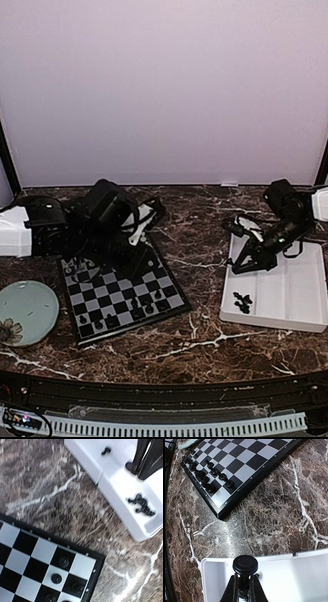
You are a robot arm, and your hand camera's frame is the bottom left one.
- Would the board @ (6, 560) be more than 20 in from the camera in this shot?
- No
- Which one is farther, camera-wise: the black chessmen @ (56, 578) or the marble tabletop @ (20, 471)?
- The marble tabletop
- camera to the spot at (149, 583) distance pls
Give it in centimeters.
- Around 25.9 cm
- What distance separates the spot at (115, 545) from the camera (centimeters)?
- Around 27.3 cm
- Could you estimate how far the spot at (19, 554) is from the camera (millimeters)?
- Around 226 mm
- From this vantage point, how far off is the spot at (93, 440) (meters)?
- Around 0.347 m
